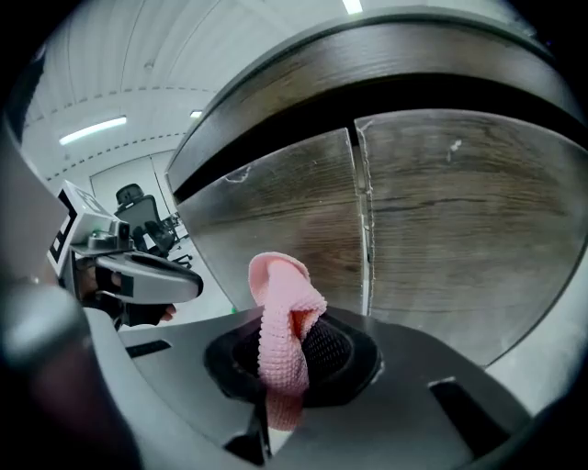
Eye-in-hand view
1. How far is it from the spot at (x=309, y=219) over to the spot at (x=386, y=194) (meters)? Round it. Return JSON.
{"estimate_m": 0.07}
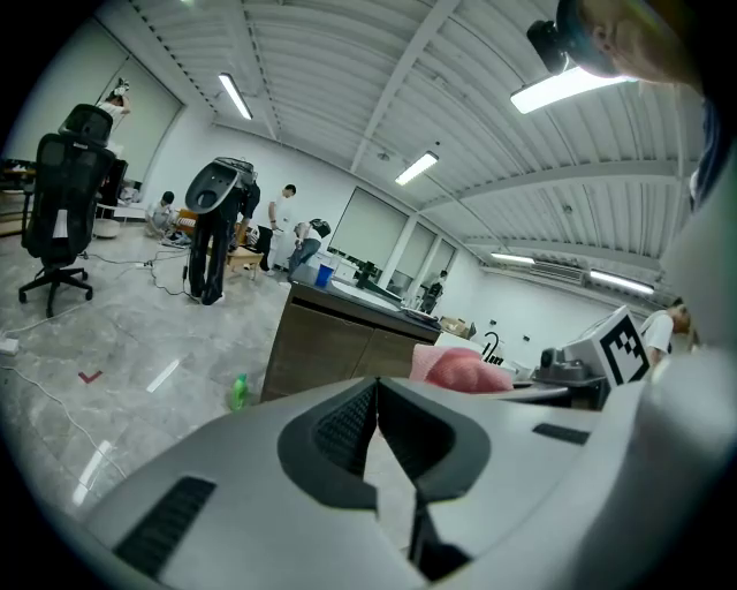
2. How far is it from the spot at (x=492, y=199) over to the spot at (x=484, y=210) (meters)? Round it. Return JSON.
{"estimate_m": 0.45}
